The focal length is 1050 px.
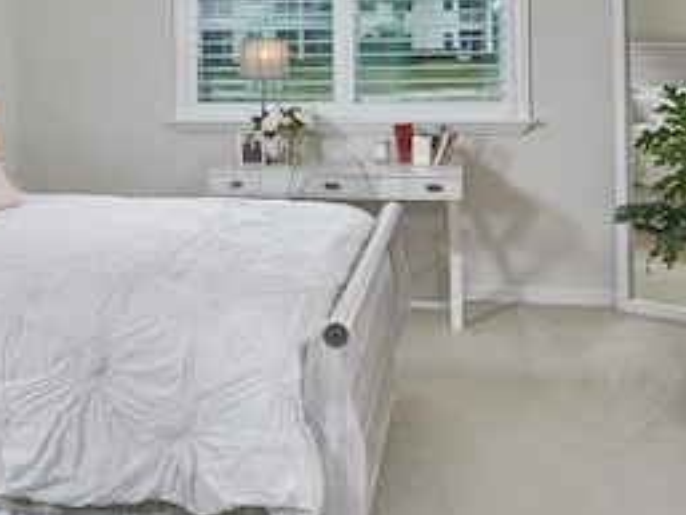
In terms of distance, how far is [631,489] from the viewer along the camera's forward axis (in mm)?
3290

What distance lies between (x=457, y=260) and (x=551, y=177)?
0.82 metres

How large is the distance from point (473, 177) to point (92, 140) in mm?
2121

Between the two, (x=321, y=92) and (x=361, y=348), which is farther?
(x=321, y=92)

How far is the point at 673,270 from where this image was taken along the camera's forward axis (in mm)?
5267

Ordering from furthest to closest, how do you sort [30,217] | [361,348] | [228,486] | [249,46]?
[249,46] → [30,217] → [361,348] → [228,486]

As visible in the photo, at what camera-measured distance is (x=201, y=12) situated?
224 inches

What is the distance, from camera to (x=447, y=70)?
560 cm

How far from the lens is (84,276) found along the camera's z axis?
2458 millimetres

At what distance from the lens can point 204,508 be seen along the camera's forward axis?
215 centimetres

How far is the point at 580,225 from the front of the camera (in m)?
5.61

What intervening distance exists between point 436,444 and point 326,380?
1499 mm

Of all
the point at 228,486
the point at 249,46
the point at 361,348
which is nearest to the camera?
the point at 228,486

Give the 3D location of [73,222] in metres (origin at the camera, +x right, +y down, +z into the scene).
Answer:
(-0.86, -0.11, 3.29)

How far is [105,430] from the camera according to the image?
2203 millimetres

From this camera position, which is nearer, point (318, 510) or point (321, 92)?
point (318, 510)

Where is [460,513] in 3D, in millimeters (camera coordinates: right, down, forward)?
(317, 711, 3087)

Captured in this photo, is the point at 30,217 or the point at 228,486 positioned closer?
the point at 228,486

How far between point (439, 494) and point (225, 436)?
3.99ft

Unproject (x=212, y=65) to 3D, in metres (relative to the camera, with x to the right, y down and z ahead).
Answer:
(-0.73, -1.07, 5.74)

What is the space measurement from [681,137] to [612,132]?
113cm

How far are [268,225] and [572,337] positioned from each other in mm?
2178

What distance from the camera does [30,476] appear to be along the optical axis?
87.0 inches
